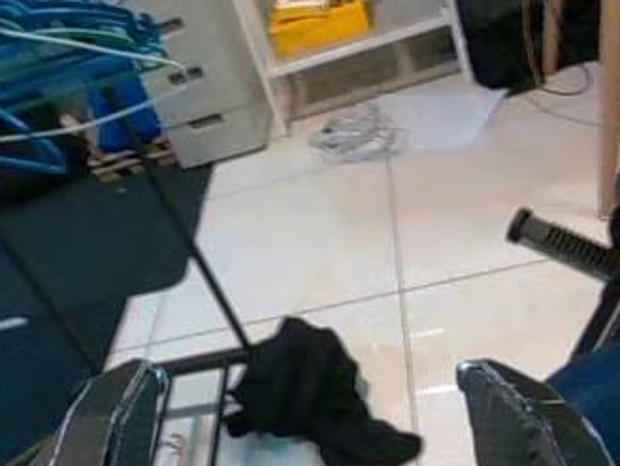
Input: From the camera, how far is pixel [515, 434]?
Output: 9.4 cm
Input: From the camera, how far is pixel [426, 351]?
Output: 138.7 cm
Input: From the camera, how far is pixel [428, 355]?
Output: 137.7 cm
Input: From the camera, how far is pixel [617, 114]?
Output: 130.1 cm
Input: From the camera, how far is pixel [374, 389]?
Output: 135.3 cm
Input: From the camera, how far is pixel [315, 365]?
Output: 127.6 cm
